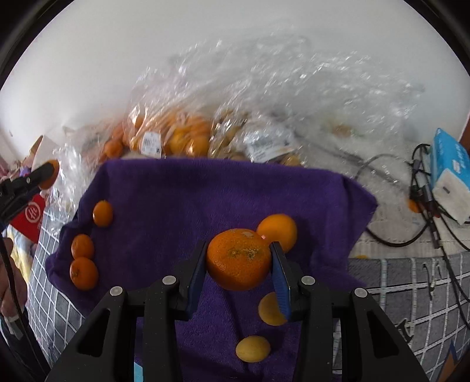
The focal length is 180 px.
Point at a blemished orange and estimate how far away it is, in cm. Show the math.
Location: (238, 255)
Edges: (206, 259), (271, 259)
Apparent size = 271 - 206 = 65 px
Physical size ≈ 3.7 cm
Depth = focal length × physical size / apparent size = 180 × 3.7 / 65 = 10.2 cm
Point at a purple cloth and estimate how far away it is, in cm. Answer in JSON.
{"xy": [169, 204], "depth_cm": 19.8}
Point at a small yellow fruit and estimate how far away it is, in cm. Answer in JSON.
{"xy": [252, 349], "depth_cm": 9.4}
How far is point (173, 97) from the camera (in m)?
0.233
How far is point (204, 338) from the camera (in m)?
0.117
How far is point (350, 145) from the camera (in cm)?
19.0
